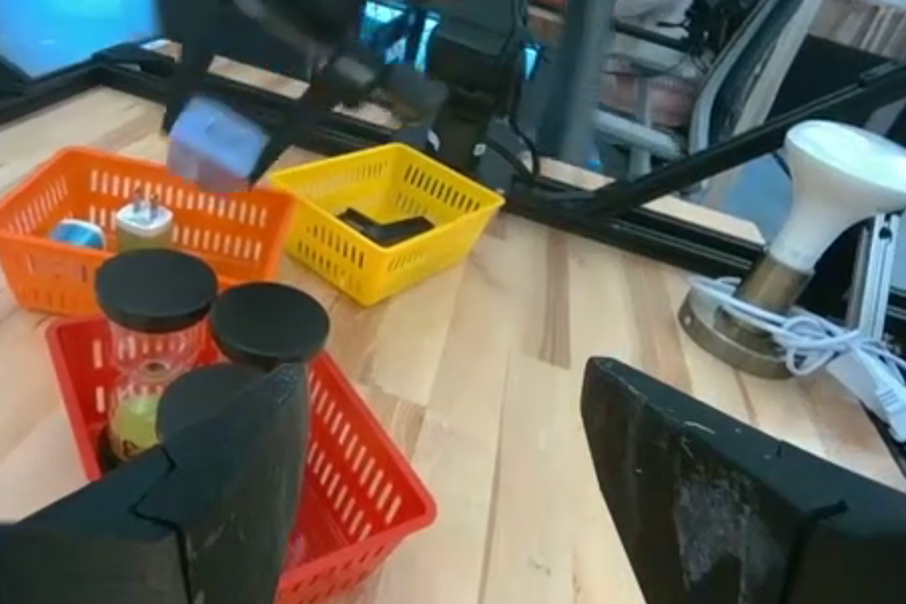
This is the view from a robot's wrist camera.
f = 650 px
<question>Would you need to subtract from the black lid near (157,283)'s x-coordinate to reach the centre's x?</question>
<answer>no</answer>
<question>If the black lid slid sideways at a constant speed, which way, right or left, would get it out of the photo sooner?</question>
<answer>left</answer>
